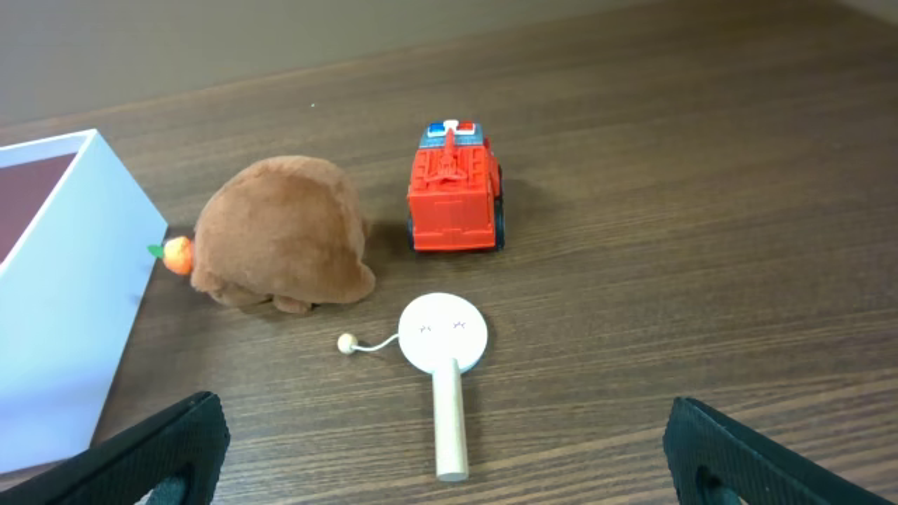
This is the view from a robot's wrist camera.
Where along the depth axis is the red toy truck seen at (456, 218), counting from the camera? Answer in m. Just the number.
0.271
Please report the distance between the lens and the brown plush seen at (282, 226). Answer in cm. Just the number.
25.4
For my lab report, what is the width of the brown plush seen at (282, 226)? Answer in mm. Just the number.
98
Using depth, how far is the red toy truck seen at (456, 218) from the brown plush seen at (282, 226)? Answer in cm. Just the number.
9.9
